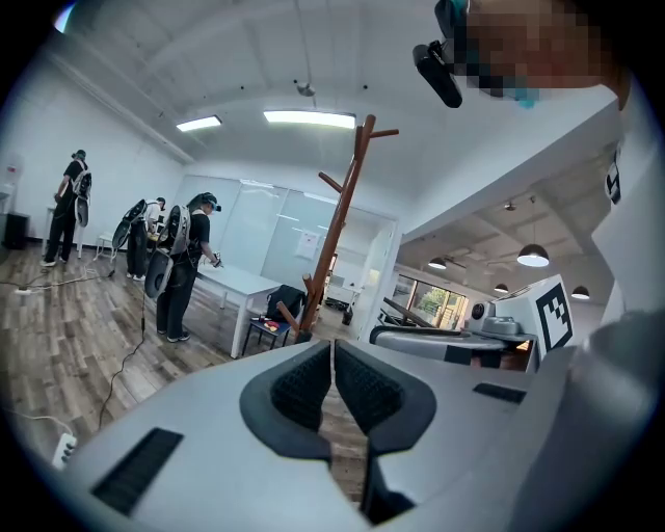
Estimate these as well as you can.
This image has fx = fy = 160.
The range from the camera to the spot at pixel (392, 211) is 263 cm.
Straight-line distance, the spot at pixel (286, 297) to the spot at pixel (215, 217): 259 cm.
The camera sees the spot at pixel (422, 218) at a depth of 207 cm.
